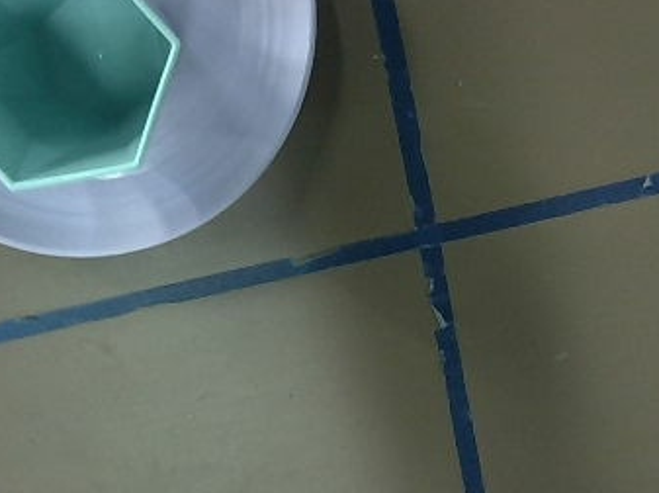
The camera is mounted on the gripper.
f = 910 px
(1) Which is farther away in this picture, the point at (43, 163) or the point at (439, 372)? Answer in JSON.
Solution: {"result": "point at (439, 372)"}
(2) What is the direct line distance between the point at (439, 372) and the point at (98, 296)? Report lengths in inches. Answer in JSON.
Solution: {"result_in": 6.6}
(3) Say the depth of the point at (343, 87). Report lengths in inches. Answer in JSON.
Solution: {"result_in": 16.0}
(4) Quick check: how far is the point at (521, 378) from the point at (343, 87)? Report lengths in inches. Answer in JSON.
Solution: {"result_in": 6.5}
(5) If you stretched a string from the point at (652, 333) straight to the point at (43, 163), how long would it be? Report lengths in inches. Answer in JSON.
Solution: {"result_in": 11.6}
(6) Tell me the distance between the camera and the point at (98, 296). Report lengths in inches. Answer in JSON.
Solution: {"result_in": 16.6}
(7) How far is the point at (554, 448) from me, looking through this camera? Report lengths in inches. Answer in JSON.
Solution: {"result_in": 18.1}
